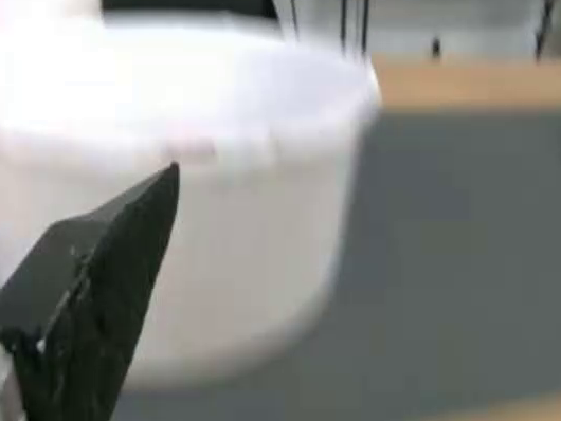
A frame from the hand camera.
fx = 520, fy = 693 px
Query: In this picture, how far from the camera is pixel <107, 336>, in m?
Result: approx. 0.099 m
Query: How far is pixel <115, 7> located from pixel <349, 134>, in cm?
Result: approx. 52.0 cm
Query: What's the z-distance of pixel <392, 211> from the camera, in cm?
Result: approx. 41.4 cm
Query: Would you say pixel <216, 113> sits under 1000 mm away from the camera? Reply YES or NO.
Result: YES
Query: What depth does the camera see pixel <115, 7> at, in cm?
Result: approx. 67.6 cm
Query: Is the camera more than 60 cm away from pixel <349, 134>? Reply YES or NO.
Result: NO
